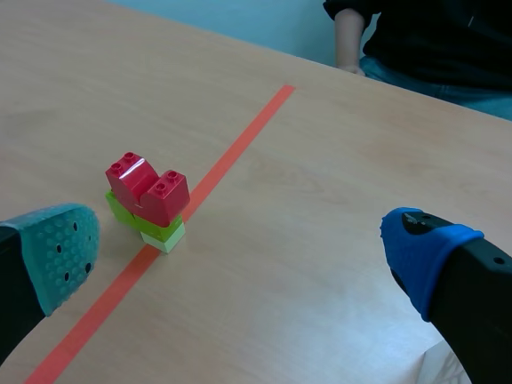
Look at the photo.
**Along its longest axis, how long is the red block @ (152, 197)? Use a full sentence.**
The longest visible dimension of the red block @ (152, 197) is 73 mm.

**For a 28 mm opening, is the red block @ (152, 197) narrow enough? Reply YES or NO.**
NO

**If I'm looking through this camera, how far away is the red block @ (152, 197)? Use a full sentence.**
The camera's distance to the red block @ (152, 197) comes out to 291 mm.

